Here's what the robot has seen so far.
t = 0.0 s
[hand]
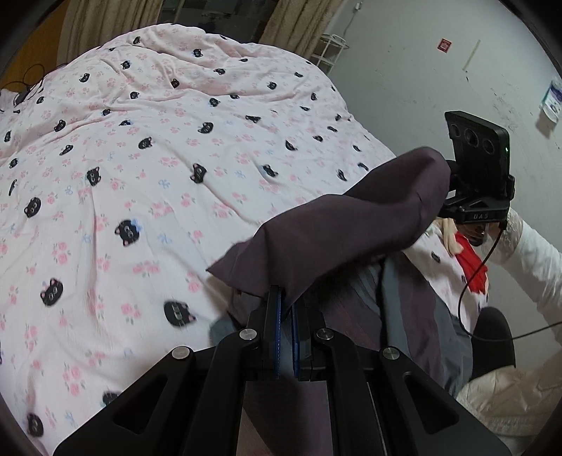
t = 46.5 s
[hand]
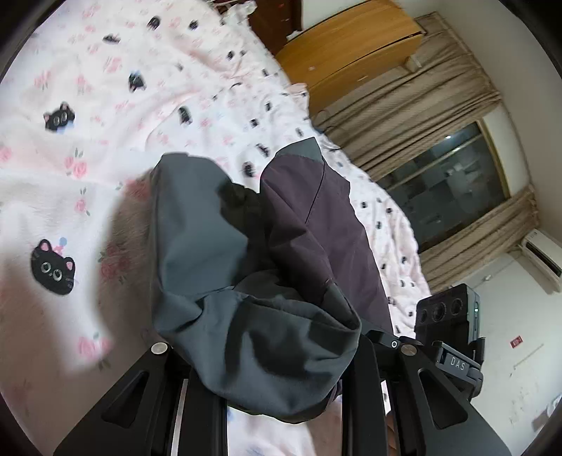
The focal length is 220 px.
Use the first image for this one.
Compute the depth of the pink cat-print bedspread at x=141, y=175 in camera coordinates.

24 cm.

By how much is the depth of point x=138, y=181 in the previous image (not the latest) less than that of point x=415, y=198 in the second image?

161 cm.

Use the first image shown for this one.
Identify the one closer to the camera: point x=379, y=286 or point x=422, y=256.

Point x=379, y=286.

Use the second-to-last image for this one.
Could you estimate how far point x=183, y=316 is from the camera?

16 cm.

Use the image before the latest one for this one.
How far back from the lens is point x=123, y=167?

24 cm.

